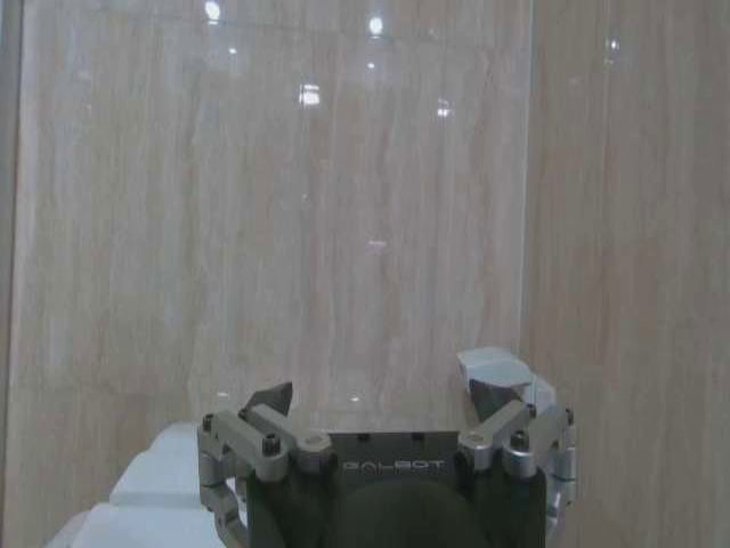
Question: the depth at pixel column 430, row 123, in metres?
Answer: Looks like 0.602 metres.

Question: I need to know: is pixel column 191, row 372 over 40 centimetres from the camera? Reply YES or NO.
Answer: YES

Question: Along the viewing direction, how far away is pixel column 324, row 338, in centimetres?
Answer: Roughly 58.1 centimetres from the viewpoint.

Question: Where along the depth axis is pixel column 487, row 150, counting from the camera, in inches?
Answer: Pixel column 487, row 150 sits about 23.9 inches away.

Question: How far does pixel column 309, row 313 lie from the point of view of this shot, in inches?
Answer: Its depth is about 22.9 inches.

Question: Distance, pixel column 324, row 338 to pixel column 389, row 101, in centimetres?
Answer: 30.4 centimetres or so.

